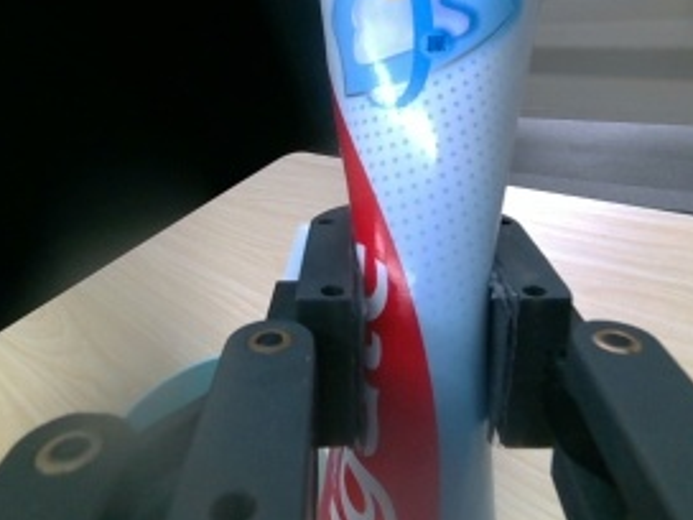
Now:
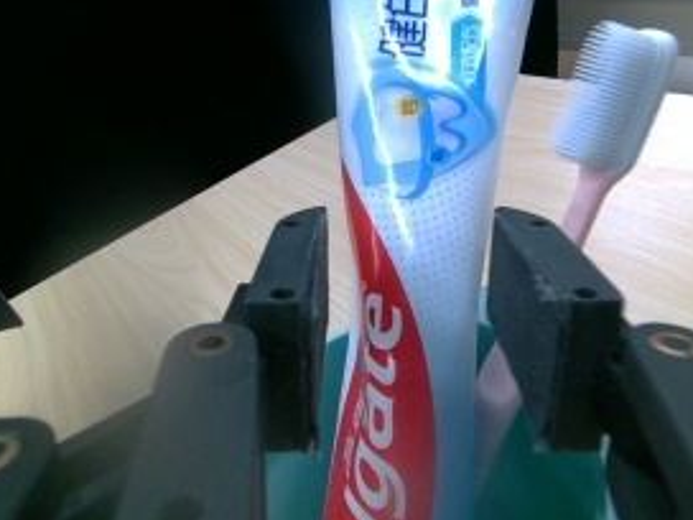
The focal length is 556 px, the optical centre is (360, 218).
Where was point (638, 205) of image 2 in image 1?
hidden
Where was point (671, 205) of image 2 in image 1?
hidden
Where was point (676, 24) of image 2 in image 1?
hidden
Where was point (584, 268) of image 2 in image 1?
on the gripper
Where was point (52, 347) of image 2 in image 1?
out of view
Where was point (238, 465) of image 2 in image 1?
on the gripper
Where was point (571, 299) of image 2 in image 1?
on the gripper
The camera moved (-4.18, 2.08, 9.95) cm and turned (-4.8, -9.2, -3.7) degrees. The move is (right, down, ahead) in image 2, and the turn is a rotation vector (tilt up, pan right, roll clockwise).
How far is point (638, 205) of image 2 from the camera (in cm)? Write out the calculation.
In image 1: hidden, so can't triangulate
Depth by eye ≈ 31.5 cm
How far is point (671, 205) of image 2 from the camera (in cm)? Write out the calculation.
In image 1: hidden, so can't triangulate
Depth by eye ≈ 30.7 cm
